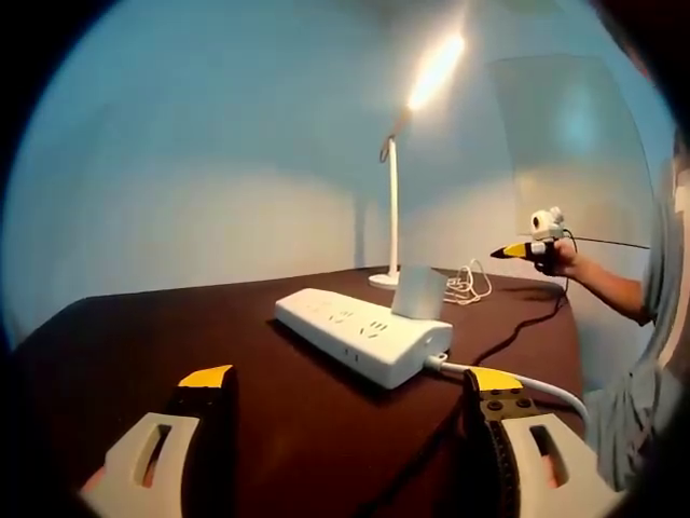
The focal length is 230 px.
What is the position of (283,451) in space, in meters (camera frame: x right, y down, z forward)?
(-0.036, 0.099, 0.087)

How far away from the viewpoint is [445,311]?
32.0 centimetres

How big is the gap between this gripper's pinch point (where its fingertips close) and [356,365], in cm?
5.4

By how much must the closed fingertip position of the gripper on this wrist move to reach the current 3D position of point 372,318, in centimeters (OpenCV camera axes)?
(2.3, -0.1, 7.9)

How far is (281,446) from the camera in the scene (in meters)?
0.091

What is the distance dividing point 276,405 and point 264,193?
0.569m

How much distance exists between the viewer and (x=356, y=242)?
0.824 meters

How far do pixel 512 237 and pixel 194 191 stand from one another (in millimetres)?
952

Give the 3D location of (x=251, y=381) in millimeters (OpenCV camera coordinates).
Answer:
(-79, 93, 153)

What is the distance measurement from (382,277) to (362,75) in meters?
0.917

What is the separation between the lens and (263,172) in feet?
1.863

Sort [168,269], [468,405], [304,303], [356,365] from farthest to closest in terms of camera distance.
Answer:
[168,269] → [304,303] → [356,365] → [468,405]

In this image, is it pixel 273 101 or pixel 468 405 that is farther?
pixel 273 101

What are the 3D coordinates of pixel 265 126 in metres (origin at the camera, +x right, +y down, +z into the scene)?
(-0.247, -0.403, 0.546)

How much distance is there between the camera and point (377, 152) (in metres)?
0.860

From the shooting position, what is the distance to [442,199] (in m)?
0.832

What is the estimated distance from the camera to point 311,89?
62.0cm

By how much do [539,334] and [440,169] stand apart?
78.6 centimetres

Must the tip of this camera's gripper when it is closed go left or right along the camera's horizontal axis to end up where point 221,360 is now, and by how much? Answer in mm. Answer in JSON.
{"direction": "left", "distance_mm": 119}

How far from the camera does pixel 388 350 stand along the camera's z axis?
0.155 m

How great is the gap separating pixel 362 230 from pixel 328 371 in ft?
2.303

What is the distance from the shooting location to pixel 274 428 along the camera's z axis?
4.13 inches

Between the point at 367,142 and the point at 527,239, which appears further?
the point at 367,142

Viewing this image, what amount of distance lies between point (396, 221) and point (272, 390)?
0.510 meters

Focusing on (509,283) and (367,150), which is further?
(367,150)

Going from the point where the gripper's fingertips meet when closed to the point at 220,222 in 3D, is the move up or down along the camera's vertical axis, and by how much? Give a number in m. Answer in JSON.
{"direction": "up", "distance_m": 0.157}

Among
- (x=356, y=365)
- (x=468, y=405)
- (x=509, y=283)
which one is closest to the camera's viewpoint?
(x=468, y=405)
